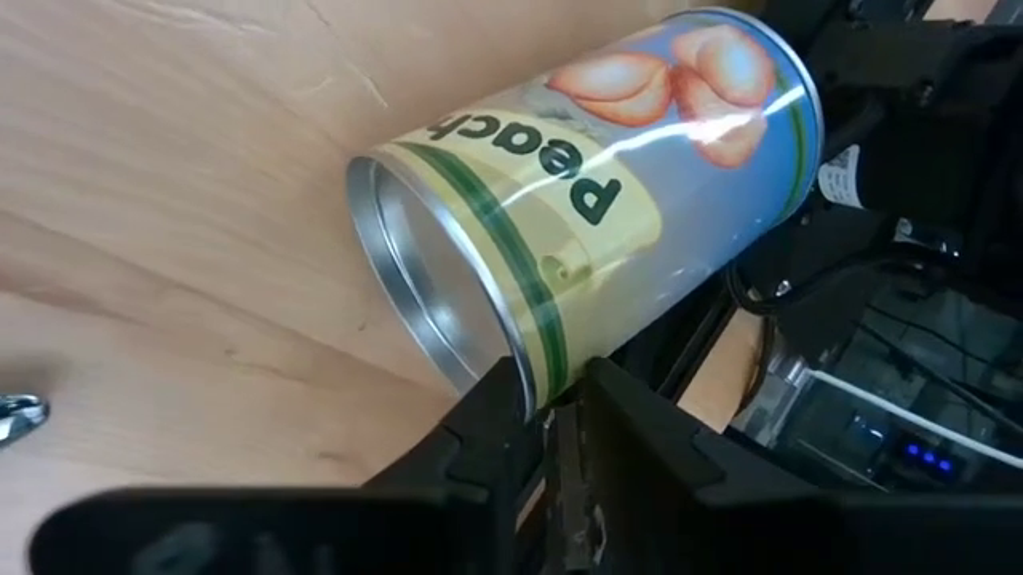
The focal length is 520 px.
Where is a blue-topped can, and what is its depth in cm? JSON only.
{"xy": [552, 210], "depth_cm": 8.9}
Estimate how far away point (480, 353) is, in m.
0.132
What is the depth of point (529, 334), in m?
0.086
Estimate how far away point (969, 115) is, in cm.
13.6
